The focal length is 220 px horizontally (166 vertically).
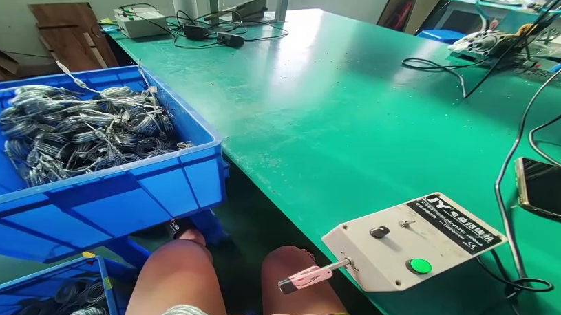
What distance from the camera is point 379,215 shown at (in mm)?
257

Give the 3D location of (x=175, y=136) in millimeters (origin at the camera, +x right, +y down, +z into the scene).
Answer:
(-290, -76, 589)

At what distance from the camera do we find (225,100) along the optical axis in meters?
0.55

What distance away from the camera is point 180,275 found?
0.835 ft

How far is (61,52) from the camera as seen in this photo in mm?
1767

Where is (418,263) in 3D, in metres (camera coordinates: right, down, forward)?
(0.127, 0.131, 0.204)

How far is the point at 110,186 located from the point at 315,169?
0.32 metres

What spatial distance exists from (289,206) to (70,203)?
0.32 metres

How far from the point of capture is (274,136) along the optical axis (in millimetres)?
454

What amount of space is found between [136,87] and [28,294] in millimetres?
993

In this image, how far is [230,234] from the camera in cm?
90.2

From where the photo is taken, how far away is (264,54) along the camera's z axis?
2.687 feet

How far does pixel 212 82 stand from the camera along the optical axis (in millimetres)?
618

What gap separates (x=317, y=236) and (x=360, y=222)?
6.6 centimetres

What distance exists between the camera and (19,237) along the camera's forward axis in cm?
25.5

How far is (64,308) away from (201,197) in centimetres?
81.2

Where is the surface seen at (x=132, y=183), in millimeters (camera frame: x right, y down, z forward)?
(-218, 49, 287)
